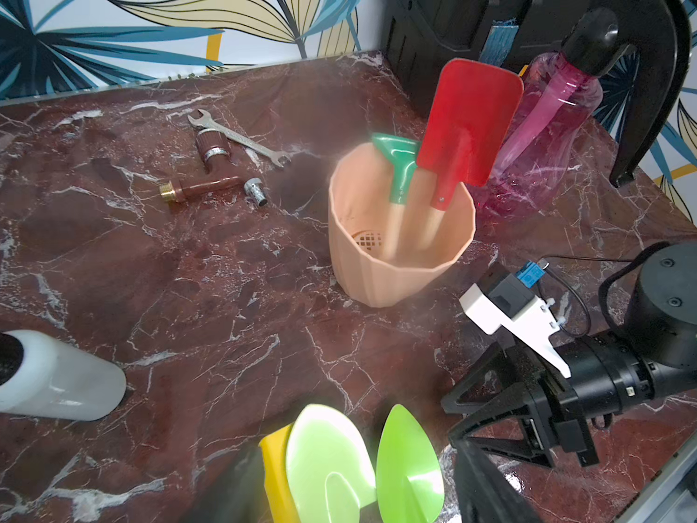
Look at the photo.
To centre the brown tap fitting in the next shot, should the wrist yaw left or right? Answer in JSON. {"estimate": "left"}
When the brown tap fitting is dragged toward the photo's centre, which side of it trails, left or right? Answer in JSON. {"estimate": "left"}
